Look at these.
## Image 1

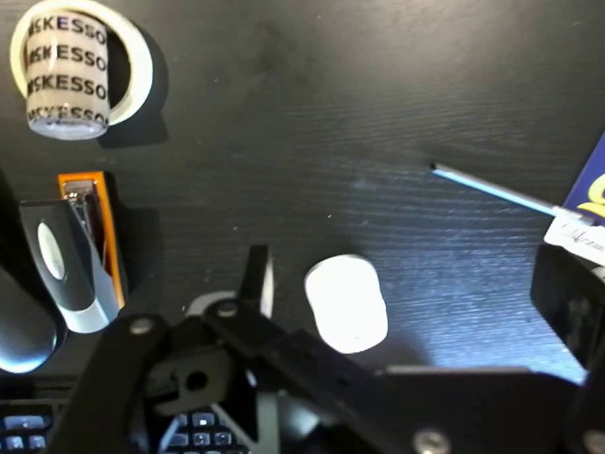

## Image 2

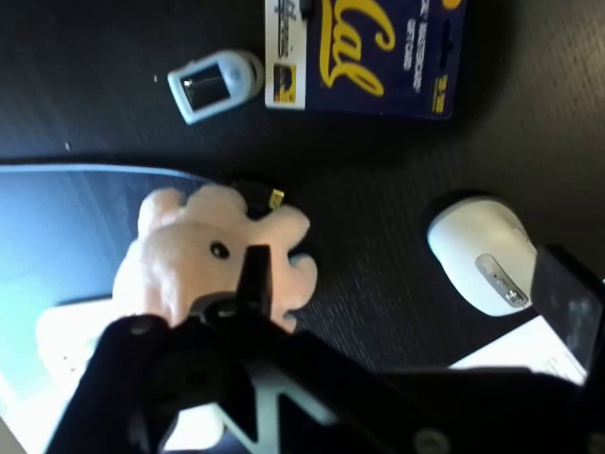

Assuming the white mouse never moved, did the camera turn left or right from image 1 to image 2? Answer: Left.
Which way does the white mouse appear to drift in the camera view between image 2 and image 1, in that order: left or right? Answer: Left.
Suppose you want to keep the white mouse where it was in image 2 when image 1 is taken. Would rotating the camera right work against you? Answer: Yes.
